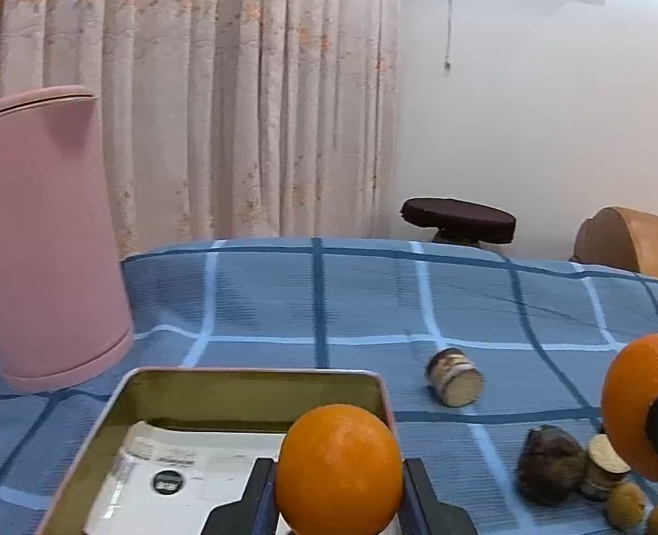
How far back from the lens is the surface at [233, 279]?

Estimated at 40.1 cm.

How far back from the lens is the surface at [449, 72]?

Estimated at 236.8 cm.

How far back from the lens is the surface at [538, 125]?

Estimated at 227.1 cm.

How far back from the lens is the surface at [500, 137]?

Estimated at 237.9 cm.

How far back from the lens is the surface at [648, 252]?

Estimated at 114.9 cm.

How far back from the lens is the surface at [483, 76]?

Estimated at 230.7 cm.

